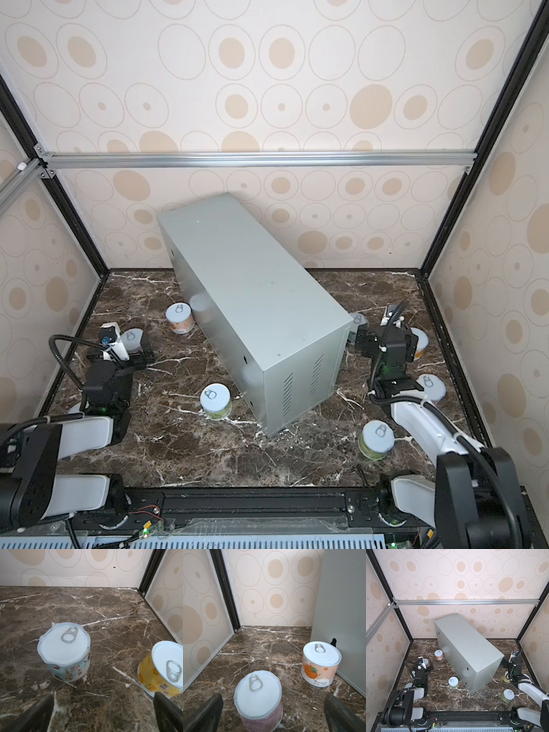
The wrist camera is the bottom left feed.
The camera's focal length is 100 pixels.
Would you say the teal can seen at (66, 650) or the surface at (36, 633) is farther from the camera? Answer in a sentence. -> Of the two, the teal can seen at (66, 650) and the surface at (36, 633), the farther is the surface at (36, 633).
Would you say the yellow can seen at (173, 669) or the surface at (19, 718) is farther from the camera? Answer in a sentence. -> Of the two, the yellow can seen at (173, 669) and the surface at (19, 718), the farther is the yellow can seen at (173, 669).
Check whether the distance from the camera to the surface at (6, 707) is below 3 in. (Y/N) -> N
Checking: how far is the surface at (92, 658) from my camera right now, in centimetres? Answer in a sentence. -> The estimated depth of the surface at (92, 658) from the camera is 21.4 cm.
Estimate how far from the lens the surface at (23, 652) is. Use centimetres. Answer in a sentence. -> Along the camera's viewing axis, the surface at (23, 652) is 22.0 cm out.
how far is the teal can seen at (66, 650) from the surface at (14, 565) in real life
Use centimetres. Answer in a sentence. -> The vector from the surface at (14, 565) to the teal can seen at (66, 650) has a length of 37.8 cm.
